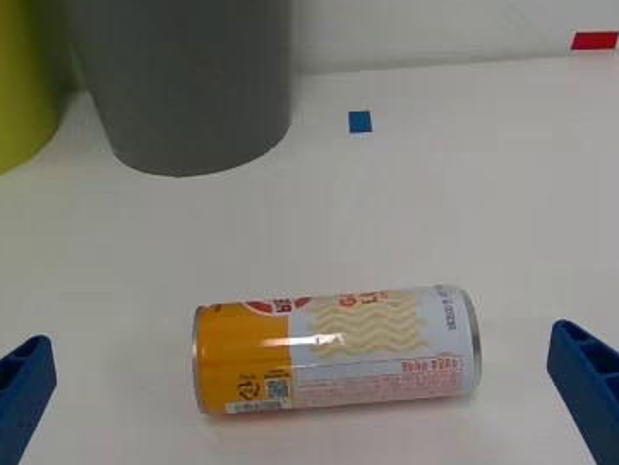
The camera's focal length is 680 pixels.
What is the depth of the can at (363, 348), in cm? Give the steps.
True size ~ 13.1 cm
Edge pixels: (194, 361), (478, 340)
Apparent size = sqrt((478 - 194)**2 + (361 - 340)**2) = 285 px
Distance = focal length * true size / apparent size = 680 * 13.1 / 285 = 31.3 cm
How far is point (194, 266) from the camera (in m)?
0.43
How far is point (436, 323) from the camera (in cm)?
31.3
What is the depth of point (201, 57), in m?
0.47
